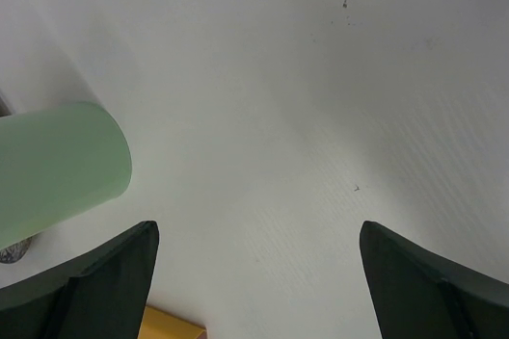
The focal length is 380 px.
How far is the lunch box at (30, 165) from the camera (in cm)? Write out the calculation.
Real span ≈ 10.0 cm
Edge pixels: (21, 114), (43, 230)
Span in the image = √((43 - 21)² + (230 - 114)²) = 118 px
Distance from the camera = focal length × real span / span in the image = 380 × 10.0 / 118 = 32.2 cm
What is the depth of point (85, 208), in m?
0.350
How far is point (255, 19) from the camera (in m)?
0.264
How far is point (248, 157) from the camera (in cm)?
30.5
